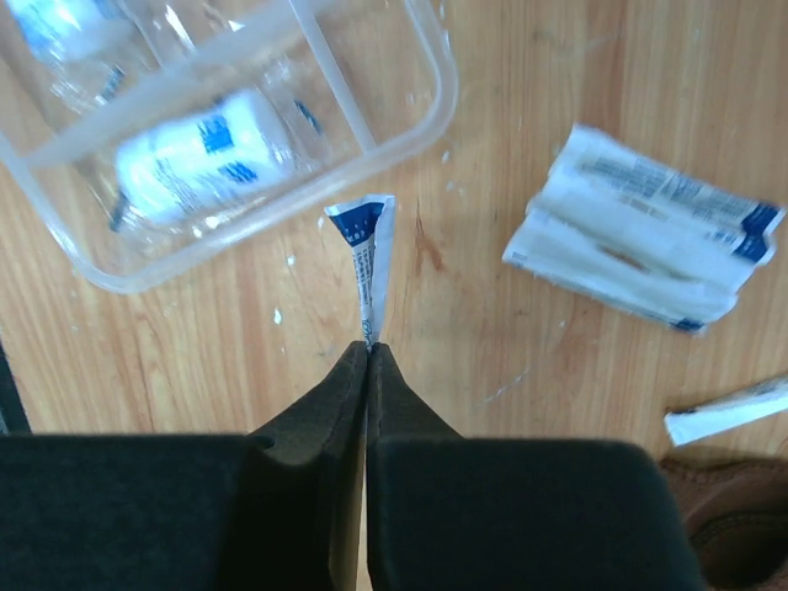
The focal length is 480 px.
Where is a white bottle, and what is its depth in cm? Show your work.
Position in the image: (203, 160)
Edge pixels: (122, 197), (284, 128)
Apparent size = √((284 - 122)² + (197 - 128)²) = 176 px
Physical size ≈ 5.9 cm
Depth = focal length × physical size / apparent size = 480 × 5.9 / 176 = 16.1 cm
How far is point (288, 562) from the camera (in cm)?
5.5
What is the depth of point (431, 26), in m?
0.166
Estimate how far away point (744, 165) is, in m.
0.171
